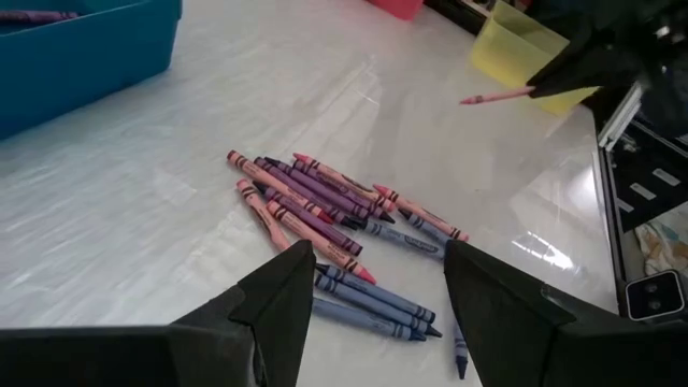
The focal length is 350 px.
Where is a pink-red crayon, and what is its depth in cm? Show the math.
Position in the image: (254, 171)
Endpoints: (228, 154), (331, 223)
Size in pixels = √((331 − 228)² + (223 − 154)²) = 124 px
Actual size ≈ 9.0 cm
Distance from the camera = focal length × actual size ÷ size in pixels = 350 × 9.0 ÷ 124 = 25.4 cm
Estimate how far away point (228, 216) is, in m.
0.23
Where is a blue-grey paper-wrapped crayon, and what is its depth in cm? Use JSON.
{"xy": [335, 288], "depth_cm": 21.6}
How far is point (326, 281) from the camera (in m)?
0.22
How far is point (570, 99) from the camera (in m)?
0.51
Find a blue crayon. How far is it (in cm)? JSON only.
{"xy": [363, 320], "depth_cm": 21.3}
